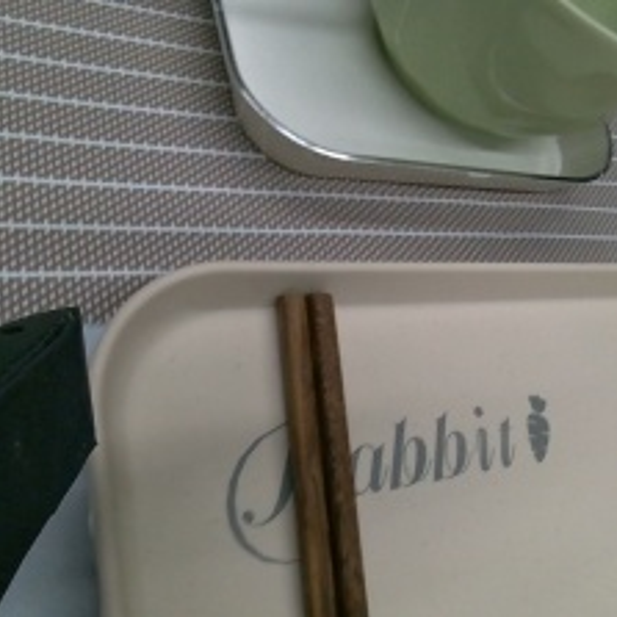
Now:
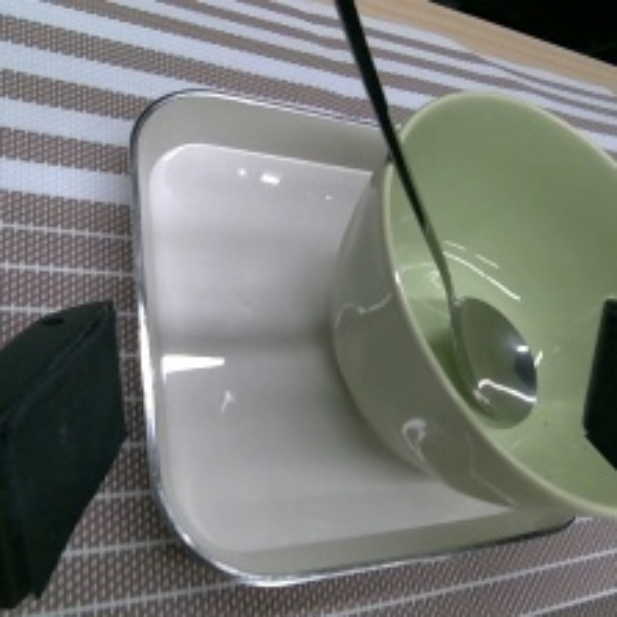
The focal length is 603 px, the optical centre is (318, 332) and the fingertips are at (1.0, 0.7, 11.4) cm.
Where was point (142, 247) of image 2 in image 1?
out of view
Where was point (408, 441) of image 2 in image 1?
[464, 77]
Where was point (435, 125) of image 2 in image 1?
out of view
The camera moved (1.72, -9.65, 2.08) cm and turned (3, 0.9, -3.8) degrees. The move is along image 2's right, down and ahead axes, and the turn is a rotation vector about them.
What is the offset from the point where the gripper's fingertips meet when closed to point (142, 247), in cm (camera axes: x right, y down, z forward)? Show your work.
In image 1: out of view, so can't triangulate
Depth by eye ~ 16.6 cm
Right of the camera = (x - centre x) * depth / focal length = (142 - 318) * 16.6 / 603 = -4.8 cm
Down from the camera = (y - centre y) * depth / focal length = (247 - 332) * 16.6 / 603 = -2.3 cm
Offset = (right, down, depth) - fingertips = (-4.8, -2.3, 16.6) - (1.0, 0.7, 11.4) = (-5.8, -3.0, 5.2) cm
Is that point where the fingertips would close? no
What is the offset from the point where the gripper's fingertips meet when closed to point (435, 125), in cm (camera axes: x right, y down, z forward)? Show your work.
In image 1: out of view, so can't triangulate
Depth by eye ~ 16.6 cm
Right of the camera = (x - centre x) * depth / focal length = (435 - 318) * 16.6 / 603 = 3.2 cm
Down from the camera = (y - centre y) * depth / focal length = (125 - 332) * 16.6 / 603 = -5.7 cm
Offset = (right, down, depth) - fingertips = (3.2, -5.7, 16.6) - (1.0, 0.7, 11.4) = (2.2, -6.4, 5.2) cm
Is that point where the fingertips would close? no
